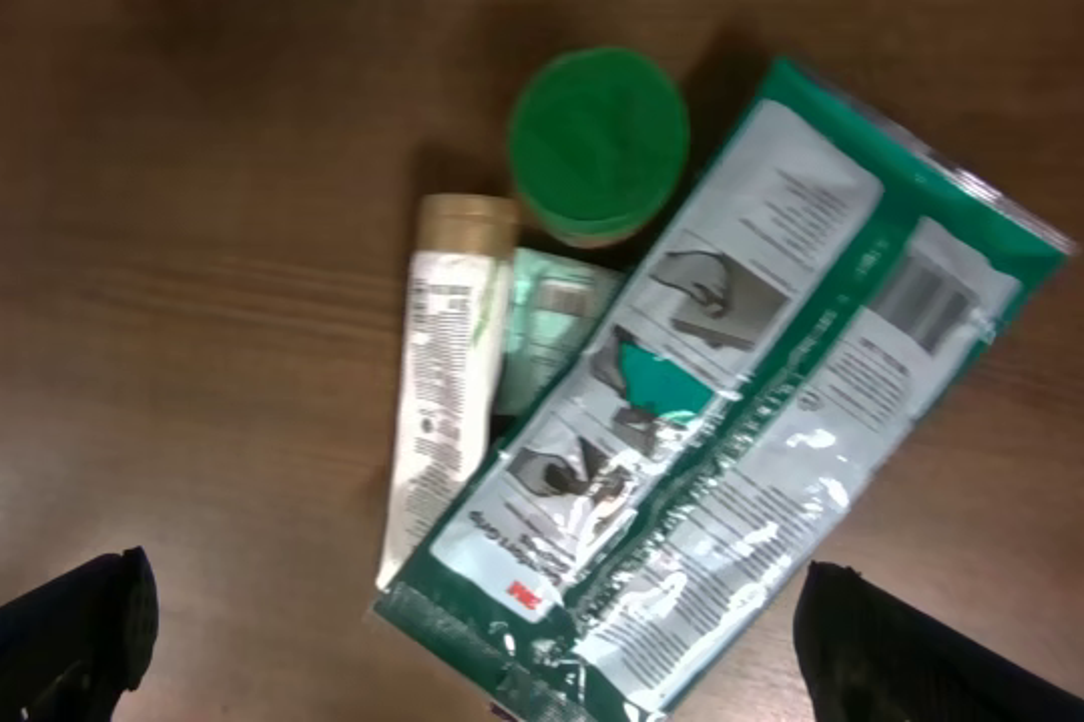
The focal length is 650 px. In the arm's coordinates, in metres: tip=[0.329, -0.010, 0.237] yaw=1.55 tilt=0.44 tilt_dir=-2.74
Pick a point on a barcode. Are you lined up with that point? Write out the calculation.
Barcode: pixel (922, 301)
Going straight down, the gripper lands at: (546, 424)
Error right in the image ≈ 0.152 m
Error up in the image ≈ 0.054 m
Image right, in the arm's axes = (cos(yaw), sin(yaw)) = (cos(1.55), sin(1.55)) = (0.021, 1.000)
Image up, in the arm's axes = (-sin(yaw), cos(yaw)) = (-1.000, 0.021)
Move = error right × image right + error up × image up = 0.152 × (0.021, 1.000) + 0.054 × (-1.000, 0.021) = (-0.051, 0.153) m
New position = tip + move = (0.329, -0.010) + (-0.051, 0.153) = (0.278, 0.143) m
Length of the move = √((-0.051)² + 0.153²) = 0.161 m
Lined up (within 0.02 m)? 0.161 ≥ 0.02, so no
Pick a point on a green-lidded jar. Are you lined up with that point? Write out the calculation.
Green-lidded jar: pixel (601, 117)
Going straight down, the gripper lands at: (546, 424)
Error right in the image ≈ 0.020 m
Error up in the image ≈ 0.120 m
Image right, in the arm's axes = (cos(yaw), sin(yaw)) = (cos(1.55), sin(1.55)) = (0.021, 1.000)
Image up, in the arm's axes = (-sin(yaw), cos(yaw)) = (-1.000, 0.021)
Move = error right × image right + error up × image up = 0.020 × (0.021, 1.000) + 0.120 × (-1.000, 0.021) = (-0.120, 0.023) m
New position = tip + move = (0.329, -0.010) + (-0.120, 0.023) = (0.209, 0.013) m
Length of the move = √((-0.120)² + 0.023²) = 0.122 m
Lined up (within 0.02 m)? 0.122 ≥ 0.02, so no
